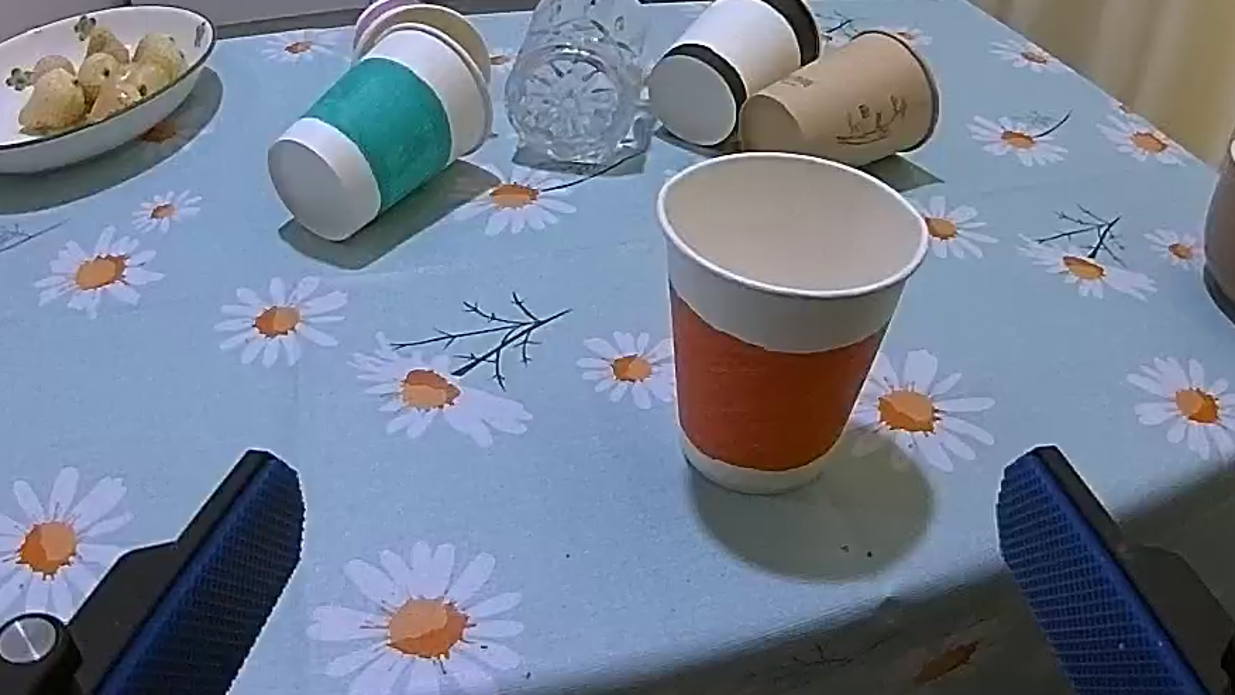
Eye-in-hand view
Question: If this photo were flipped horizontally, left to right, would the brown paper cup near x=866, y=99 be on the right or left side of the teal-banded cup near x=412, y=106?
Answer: left

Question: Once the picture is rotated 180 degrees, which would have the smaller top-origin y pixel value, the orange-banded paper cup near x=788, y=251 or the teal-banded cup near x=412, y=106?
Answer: the orange-banded paper cup

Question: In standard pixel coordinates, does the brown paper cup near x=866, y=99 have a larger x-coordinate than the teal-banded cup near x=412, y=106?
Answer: yes

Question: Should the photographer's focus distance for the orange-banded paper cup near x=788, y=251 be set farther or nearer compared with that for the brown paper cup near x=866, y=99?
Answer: nearer

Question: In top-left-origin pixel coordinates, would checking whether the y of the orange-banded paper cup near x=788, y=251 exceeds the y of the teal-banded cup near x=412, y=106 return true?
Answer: yes

